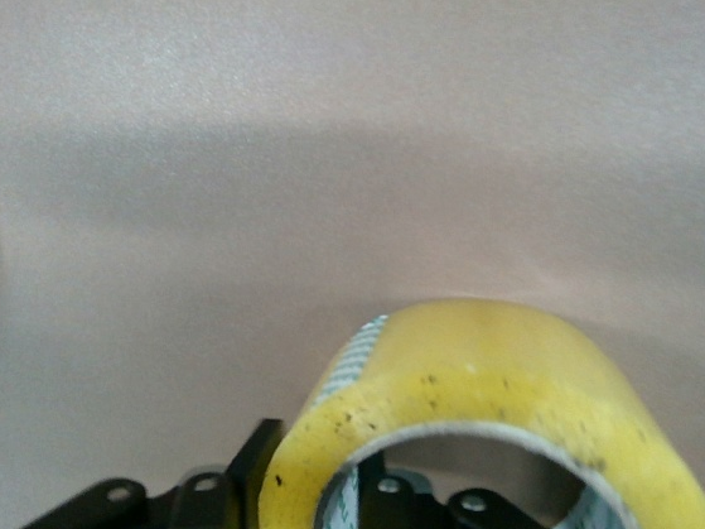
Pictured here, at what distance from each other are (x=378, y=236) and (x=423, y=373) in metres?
0.057

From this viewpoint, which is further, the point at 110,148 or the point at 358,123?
the point at 110,148

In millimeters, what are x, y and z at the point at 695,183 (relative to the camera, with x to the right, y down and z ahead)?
(89, -21, 127)

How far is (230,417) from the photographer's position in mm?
180

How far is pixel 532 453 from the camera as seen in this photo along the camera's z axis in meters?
0.155

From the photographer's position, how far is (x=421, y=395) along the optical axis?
0.340 ft

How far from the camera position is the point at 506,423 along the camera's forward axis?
100mm

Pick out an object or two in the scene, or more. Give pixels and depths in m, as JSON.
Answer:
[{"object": "tape", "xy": [495, 403], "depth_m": 0.100}]

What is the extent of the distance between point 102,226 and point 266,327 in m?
0.070

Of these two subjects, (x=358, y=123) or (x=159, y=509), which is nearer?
(x=159, y=509)

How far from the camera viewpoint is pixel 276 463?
0.117 m

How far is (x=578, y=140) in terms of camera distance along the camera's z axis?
131 millimetres

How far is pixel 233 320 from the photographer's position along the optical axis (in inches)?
6.69

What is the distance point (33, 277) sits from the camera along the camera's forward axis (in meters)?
0.187

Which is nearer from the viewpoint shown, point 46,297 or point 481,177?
point 481,177

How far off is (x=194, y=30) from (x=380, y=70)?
0.059 meters

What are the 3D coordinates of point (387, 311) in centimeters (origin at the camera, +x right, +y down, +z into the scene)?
(1.1, 1.5, 15.6)

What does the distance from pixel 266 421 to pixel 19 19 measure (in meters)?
0.156
